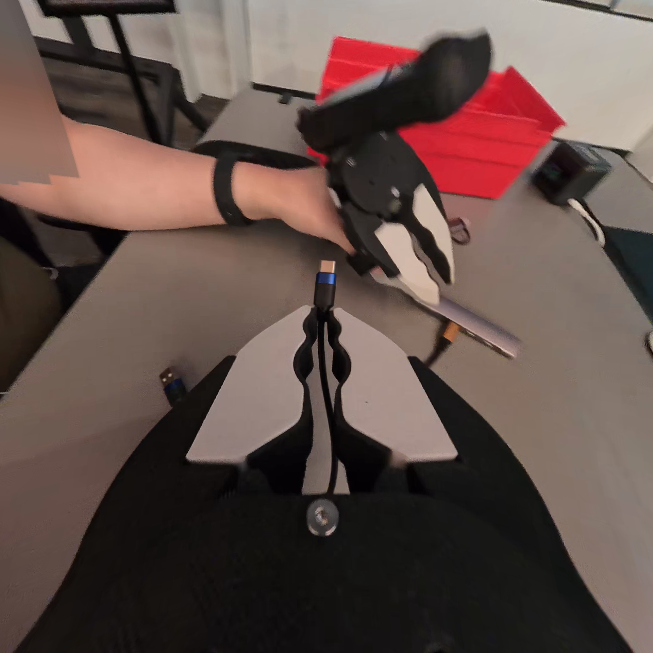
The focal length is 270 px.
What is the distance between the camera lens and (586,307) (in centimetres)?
30.5

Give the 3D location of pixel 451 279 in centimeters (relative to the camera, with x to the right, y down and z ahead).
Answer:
(11.6, -4.4, 25.5)

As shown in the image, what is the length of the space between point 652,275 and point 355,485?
457 millimetres

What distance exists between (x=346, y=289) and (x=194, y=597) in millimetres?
255

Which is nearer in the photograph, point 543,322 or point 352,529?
point 352,529

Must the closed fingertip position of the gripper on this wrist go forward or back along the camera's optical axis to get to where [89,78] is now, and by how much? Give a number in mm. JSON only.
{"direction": "forward", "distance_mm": 1876}

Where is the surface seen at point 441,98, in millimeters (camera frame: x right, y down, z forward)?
(54, -108, 129)

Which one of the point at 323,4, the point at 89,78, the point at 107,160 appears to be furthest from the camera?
the point at 89,78

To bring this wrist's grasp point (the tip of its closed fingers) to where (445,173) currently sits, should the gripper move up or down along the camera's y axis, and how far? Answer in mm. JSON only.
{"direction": "up", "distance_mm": 200}

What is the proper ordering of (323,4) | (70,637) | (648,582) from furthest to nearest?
(323,4)
(648,582)
(70,637)

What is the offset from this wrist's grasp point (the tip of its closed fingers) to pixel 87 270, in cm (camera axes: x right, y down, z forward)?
(-36.0, -7.8, 27.0)

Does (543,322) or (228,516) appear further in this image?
(543,322)

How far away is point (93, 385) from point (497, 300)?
37.7 centimetres

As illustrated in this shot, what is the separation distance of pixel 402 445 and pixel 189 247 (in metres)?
0.296

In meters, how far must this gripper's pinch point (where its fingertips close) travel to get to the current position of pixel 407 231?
0.124

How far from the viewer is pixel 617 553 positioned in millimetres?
183

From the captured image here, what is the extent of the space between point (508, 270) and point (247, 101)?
20.39 inches

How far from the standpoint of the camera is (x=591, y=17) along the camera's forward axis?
1821 mm

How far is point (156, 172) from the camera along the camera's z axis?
0.849 feet

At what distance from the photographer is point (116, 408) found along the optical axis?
197mm

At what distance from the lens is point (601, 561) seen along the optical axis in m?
0.180

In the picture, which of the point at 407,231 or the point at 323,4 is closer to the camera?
the point at 407,231

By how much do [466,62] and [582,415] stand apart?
0.896ft

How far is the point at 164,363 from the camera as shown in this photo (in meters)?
0.219

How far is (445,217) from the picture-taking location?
0.243 meters

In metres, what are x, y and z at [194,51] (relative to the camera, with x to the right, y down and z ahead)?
(-0.945, -1.966, 1.959)

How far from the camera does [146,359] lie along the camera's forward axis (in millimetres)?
219
